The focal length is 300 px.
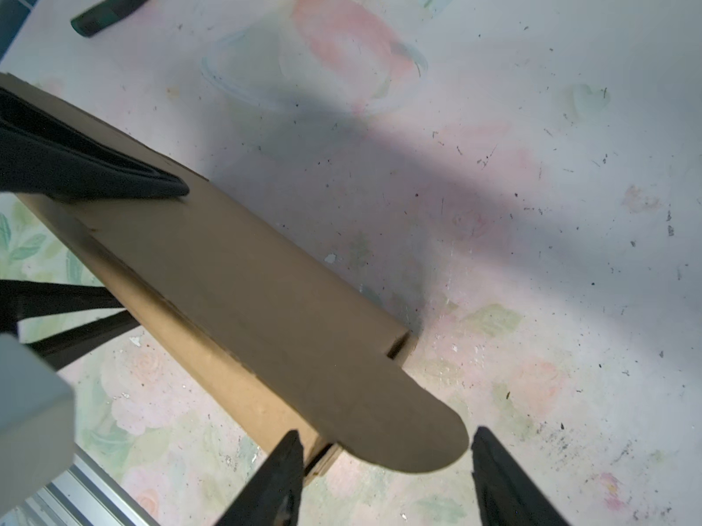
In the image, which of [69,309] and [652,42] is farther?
[652,42]

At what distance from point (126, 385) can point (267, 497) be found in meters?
0.368

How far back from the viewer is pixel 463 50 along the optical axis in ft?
1.030

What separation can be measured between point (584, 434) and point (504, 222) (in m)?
0.187

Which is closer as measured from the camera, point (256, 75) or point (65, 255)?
point (256, 75)

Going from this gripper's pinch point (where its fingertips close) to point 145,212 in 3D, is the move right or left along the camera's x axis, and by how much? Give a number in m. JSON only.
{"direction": "left", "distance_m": 0.102}

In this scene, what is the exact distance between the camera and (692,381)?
21.4 cm

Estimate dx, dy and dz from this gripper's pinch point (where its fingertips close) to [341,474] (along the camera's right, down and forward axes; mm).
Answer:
(-17, 132, 182)

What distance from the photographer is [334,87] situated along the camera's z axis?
345 mm

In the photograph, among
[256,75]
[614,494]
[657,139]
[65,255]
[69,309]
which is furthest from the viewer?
[65,255]

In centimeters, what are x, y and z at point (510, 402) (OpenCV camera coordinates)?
(14.3, 11.7, 24.7)

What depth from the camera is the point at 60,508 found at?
34.5 centimetres

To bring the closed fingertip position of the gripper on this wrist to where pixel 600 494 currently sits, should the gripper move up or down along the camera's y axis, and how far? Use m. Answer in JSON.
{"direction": "down", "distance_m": 0.127}

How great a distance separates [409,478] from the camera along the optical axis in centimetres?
25.8

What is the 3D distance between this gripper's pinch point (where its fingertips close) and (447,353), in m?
0.196

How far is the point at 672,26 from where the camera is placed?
0.867ft

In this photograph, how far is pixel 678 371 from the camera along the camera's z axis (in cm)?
21.8

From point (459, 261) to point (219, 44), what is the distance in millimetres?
383

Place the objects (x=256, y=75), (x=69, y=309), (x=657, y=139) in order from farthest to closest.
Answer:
(x=256, y=75), (x=657, y=139), (x=69, y=309)

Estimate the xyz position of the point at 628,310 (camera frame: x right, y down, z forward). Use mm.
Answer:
(245, 39, 235)

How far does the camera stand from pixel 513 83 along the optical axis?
29.4 centimetres

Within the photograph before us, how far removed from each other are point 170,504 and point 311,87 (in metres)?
0.441

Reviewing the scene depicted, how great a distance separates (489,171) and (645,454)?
0.874ft

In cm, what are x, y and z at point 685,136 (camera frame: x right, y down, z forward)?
(30.8, -11.0, 24.5)

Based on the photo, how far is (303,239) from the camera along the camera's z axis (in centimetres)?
32.5

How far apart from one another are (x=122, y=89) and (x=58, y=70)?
111 millimetres

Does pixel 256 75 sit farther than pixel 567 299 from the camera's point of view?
Yes
